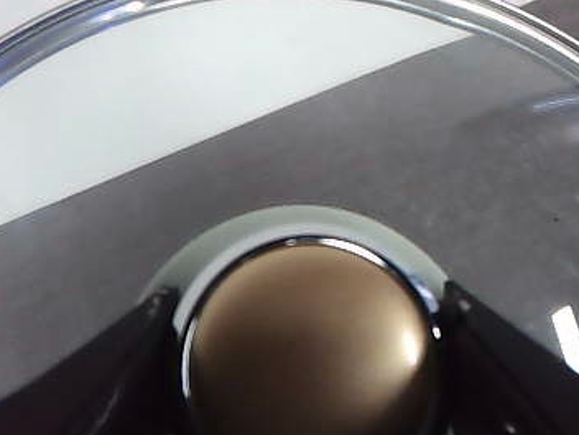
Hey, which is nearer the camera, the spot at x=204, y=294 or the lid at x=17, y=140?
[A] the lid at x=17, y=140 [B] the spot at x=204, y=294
B
